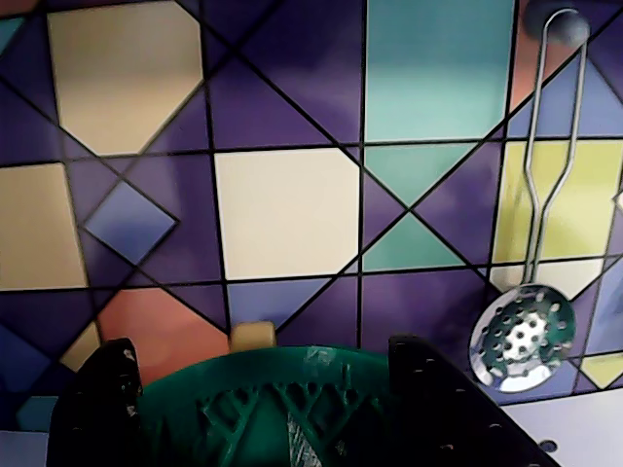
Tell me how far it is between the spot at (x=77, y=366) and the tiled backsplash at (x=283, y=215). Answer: 0.107 metres
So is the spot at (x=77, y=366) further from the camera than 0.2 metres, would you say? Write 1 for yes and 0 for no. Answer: 1
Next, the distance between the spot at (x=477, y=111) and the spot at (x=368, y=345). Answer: 0.106 metres
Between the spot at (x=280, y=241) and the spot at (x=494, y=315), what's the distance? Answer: 0.090 metres
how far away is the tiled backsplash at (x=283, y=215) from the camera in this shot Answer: 0.235 metres
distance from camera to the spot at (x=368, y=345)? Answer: 0.268 metres
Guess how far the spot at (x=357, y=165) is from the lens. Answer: 0.231 metres
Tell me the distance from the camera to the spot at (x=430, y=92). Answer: 0.224 metres
